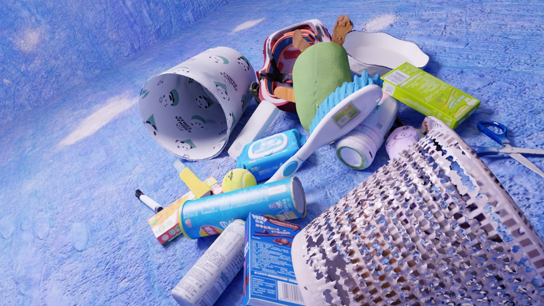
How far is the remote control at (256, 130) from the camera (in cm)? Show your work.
Edges: (272, 103), (233, 159)
Real span across the line of sight ~ 15.1 cm
Span in pixels = sqrt((272 - 233)**2 + (159 - 103)**2) = 68 px
Focal length ~ 390 px
Distance = focal length * real span / span in pixels = 390 * 15.1 / 68 = 86.6 cm
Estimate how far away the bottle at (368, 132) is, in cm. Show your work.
Edges: (398, 101), (341, 162)
Real span across the line of sight ~ 15.2 cm
Span in pixels = sqrt((398 - 341)**2 + (162 - 101)**2) = 83 px
Distance = focal length * real span / span in pixels = 390 * 15.2 / 83 = 71.4 cm
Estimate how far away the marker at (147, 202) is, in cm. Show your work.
Edges: (135, 191), (160, 210)
Real span across the line of sight ~ 7.1 cm
Span in pixels = sqrt((160 - 135)**2 + (210 - 191)**2) = 31 px
Distance = focal length * real span / span in pixels = 390 * 7.1 / 31 = 89.3 cm
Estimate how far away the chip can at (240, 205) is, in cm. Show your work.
Edges: (179, 223), (304, 195)
Real span across the line of sight ~ 21.8 cm
Span in pixels = sqrt((304 - 179)**2 + (223 - 195)**2) = 128 px
Distance = focal length * real span / span in pixels = 390 * 21.8 / 128 = 66.4 cm
